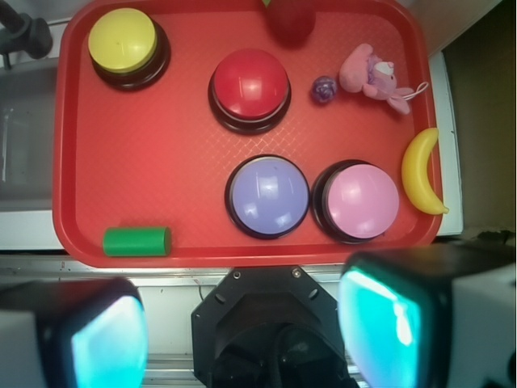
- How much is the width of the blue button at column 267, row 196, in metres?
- 0.080m
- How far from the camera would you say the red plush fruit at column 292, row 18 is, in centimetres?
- 25.8cm
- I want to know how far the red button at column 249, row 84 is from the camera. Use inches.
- 9.9in
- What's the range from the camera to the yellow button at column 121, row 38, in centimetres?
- 26.3cm
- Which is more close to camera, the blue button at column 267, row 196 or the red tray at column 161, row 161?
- the blue button
